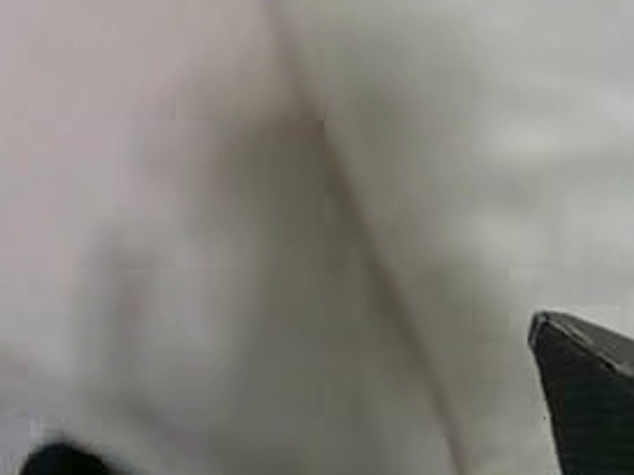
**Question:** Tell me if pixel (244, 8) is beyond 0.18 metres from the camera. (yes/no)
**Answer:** Yes.

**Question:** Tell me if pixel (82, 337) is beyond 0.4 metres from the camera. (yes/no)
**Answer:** No.

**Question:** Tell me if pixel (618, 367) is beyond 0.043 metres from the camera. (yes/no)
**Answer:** Yes.

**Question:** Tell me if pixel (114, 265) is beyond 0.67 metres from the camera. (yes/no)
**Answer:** No.

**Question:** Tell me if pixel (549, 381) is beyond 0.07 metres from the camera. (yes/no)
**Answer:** Yes.

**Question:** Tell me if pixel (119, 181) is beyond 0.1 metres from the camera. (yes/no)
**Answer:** Yes.

